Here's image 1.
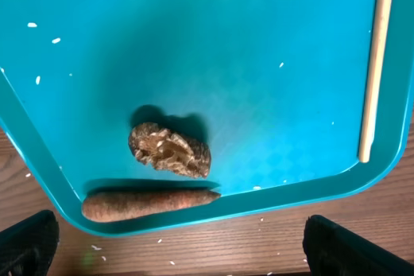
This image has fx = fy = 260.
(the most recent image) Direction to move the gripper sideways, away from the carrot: right.
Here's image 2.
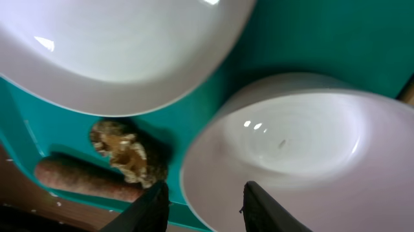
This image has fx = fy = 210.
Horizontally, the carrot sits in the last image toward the left.
